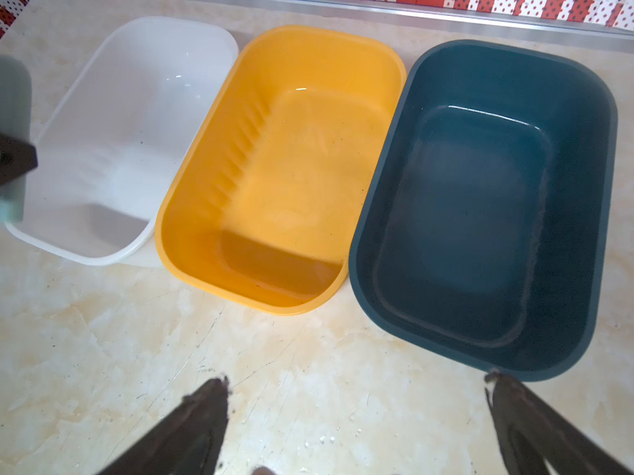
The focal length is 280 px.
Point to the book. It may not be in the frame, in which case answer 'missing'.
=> missing
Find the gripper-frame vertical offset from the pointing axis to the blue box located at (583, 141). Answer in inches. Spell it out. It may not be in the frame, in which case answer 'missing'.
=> up by two inches
